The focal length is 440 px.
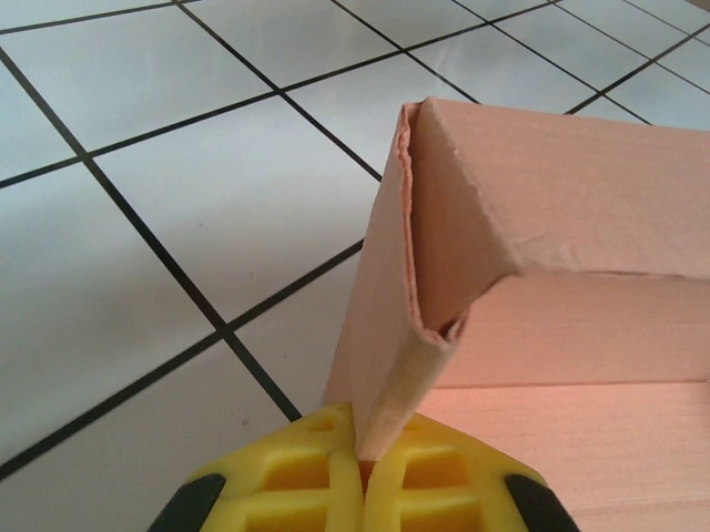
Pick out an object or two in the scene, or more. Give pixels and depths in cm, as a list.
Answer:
- box [555, 211]: 5.4 cm

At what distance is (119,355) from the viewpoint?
0.445ft

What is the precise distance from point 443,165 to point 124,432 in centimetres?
11.6

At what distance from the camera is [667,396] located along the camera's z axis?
0.516 ft

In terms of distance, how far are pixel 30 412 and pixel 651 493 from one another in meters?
0.188

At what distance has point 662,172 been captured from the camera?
0.071 m

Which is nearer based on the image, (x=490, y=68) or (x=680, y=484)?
(x=680, y=484)

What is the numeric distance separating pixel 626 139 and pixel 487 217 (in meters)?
0.045

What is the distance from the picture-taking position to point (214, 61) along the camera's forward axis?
0.235 m

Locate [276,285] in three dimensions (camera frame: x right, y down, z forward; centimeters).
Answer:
(-2.8, 0.6, 16.1)

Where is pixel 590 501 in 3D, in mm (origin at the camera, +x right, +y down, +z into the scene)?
(74, 72, 135)

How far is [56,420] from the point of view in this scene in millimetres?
122

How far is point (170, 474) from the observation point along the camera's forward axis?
0.392 feet

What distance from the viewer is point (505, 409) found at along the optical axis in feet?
0.475

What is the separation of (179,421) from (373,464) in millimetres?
82

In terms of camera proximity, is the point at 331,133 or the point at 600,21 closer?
the point at 331,133

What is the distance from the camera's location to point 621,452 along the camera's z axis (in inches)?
5.65

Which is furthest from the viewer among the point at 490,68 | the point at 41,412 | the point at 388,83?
the point at 490,68
